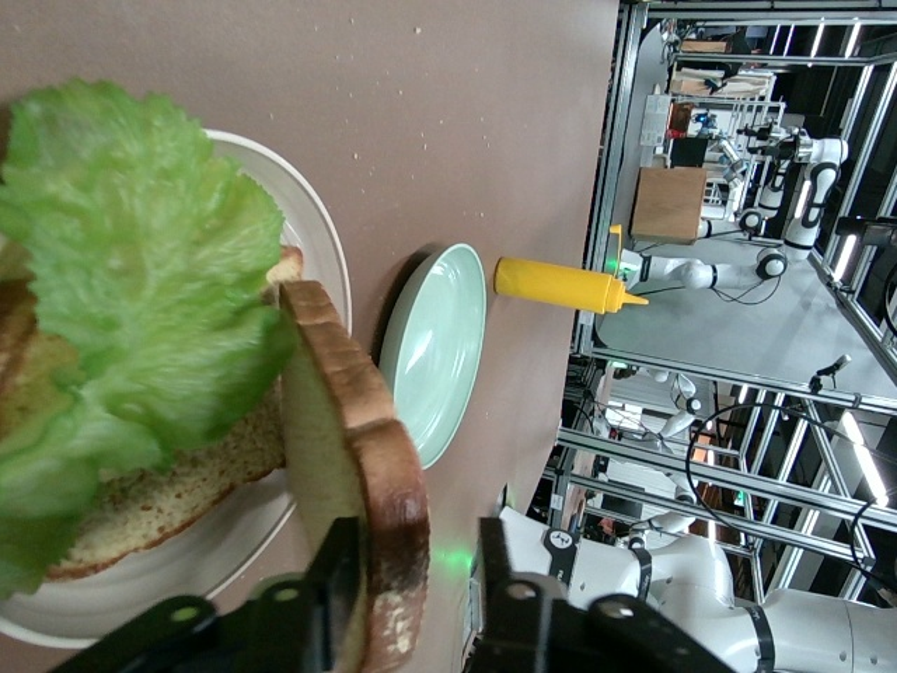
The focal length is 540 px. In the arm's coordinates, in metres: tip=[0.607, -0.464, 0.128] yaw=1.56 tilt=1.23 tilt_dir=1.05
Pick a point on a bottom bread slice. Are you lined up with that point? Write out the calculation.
Bottom bread slice: at (139, 490)
Where the gripper would land, going straight down: (419, 547)
Gap right in the image ≈ -0.004 m
Gap up in the image ≈ -0.018 m (as if seen from straight overhead; perspective puts the point's pixel above the landing spot)
Image right, in the arm's axes = (cos(yaw), sin(yaw)) = (cos(1.56), sin(1.56)) = (0.011, 1.000)
Image up, in the arm's axes = (-sin(yaw), cos(yaw)) = (-1.000, 0.011)
Move = gap right × image right + gap up × image up = -0.004 × (0.011, 1.000) + (-0.018) × (-1.000, 0.011) = (0.018, -0.004) m
Goal = tip + move = (0.607, -0.464) + (0.018, -0.004) = (0.625, -0.468) m
Distance to move = √(0.018² + (-0.004)²) = 0.018 m
Lined up (within 0.02 m)? 0.018 < 0.02, so yes
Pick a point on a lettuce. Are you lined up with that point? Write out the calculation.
Lettuce: at (133, 309)
Where the gripper would land, going straight down: (419, 547)
Gap right in the image ≈ 0.010 m (as if seen from straight overhead; perspective puts the point's pixel left of the landing spot)
Gap up in the image ≈ 0.057 m
Image right, in the arm's axes = (cos(yaw), sin(yaw)) = (cos(1.56), sin(1.56)) = (0.011, 1.000)
Image up, in the arm's axes = (-sin(yaw), cos(yaw)) = (-1.000, 0.011)
Move = gap right × image right + gap up × image up = 0.010 × (0.011, 1.000) + 0.057 × (-1.000, 0.011) = (-0.057, 0.011) m
Goal = tip + move = (0.607, -0.464) + (-0.057, 0.011) = (0.550, -0.453) m
Distance to move = √((-0.057)² + 0.011²) = 0.058 m
Lined up (within 0.02 m)? 0.058 ≥ 0.02, so no
